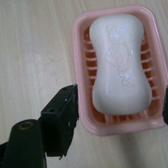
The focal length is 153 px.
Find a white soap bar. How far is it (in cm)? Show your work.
Location: (120, 66)
Edge pixels: (118, 14), (123, 114)
Size in the image = √((123 − 118)² + (114 − 14)²) = 100 px
True size ≈ 8.8 cm
Distance = focal length × true size ÷ size in the image = 153 × 8.8 ÷ 100 = 13.5 cm
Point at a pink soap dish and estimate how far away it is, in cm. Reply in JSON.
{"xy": [119, 127], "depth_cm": 12.9}
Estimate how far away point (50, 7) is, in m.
0.196
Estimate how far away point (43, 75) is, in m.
0.176
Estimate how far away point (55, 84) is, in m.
0.174
